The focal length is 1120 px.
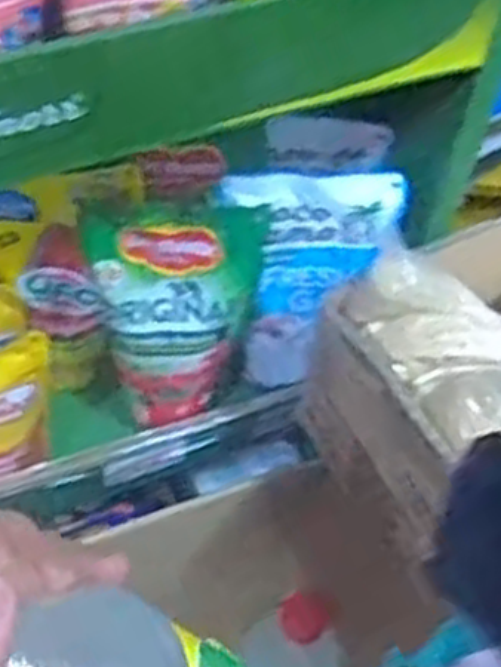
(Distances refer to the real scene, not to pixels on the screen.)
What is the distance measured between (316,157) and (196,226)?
0.10m

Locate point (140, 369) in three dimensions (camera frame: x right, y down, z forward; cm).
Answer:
(-6.2, 2.0, 62.0)

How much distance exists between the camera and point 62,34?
409 millimetres

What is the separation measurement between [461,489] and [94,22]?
0.21m

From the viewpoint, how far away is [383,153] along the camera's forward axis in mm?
603

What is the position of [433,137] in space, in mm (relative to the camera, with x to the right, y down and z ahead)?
(95, -103, 588)

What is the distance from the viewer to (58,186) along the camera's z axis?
1.891 feet

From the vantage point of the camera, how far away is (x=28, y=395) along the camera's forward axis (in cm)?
57.5

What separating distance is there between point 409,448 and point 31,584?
27.6cm

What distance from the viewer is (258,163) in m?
0.61

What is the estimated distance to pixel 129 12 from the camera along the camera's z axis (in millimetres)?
406

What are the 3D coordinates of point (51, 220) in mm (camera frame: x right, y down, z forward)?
(-105, -60, 584)

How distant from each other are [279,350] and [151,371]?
0.08 m

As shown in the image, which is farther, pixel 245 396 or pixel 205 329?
pixel 245 396

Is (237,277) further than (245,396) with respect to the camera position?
No

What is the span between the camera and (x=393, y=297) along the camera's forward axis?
0.56 m

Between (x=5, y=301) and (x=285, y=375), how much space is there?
17.8 centimetres

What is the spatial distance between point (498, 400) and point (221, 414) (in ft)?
0.64

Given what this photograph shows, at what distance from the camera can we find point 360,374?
548 mm

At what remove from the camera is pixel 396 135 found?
0.60 metres
